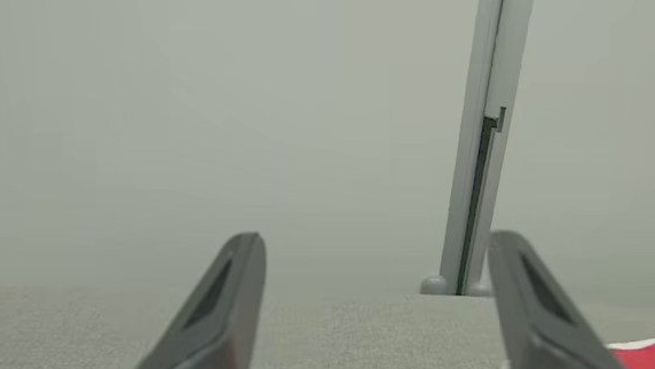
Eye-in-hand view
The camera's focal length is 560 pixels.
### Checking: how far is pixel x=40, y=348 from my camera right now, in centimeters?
40

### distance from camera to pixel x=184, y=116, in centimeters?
76

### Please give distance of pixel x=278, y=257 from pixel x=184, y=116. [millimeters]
232

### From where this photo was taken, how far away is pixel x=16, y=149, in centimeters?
77

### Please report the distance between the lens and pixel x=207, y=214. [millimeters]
800

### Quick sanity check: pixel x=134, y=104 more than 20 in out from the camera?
Yes

